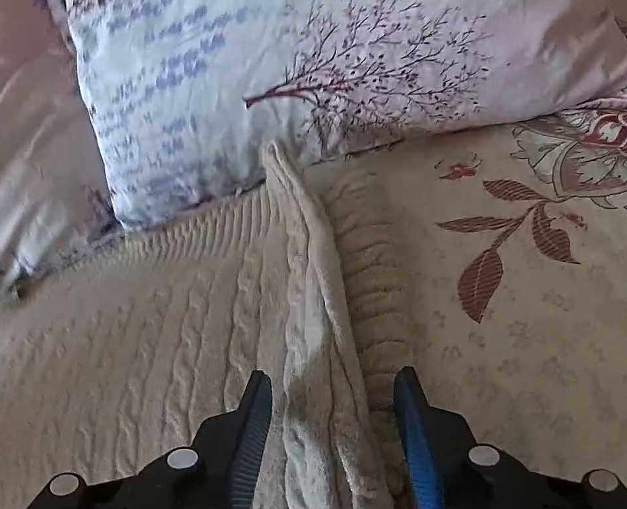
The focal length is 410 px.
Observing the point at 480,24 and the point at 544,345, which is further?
the point at 480,24

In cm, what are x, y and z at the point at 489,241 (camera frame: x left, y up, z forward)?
(-8.1, 0.7, 17.6)

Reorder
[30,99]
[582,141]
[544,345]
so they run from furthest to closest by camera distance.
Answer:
[30,99]
[582,141]
[544,345]

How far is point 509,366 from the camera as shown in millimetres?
131

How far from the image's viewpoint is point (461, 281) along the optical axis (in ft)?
0.548

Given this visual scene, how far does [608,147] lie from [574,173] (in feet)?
0.120

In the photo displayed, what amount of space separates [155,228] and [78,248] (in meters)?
0.108

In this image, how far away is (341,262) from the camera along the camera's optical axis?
17.0 cm

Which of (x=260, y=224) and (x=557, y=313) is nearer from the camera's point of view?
(x=557, y=313)

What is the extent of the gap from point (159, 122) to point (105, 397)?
6.71 inches

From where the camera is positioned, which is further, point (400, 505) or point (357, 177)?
point (357, 177)

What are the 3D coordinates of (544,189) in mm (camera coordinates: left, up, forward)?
(-117, 35, 182)

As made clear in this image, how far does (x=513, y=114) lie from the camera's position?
8.36 inches

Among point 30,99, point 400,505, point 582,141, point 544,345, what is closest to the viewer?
point 400,505

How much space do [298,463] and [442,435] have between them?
0.046 m

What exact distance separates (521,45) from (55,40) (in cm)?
34.1

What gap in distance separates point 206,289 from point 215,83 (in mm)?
122

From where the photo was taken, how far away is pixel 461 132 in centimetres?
23.9

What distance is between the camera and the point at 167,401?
148 mm

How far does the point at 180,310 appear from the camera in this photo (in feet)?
0.621

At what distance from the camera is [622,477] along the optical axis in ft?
0.278

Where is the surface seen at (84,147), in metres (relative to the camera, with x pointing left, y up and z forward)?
(0.192, 0.091, 0.294)

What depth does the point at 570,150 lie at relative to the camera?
0.637 ft
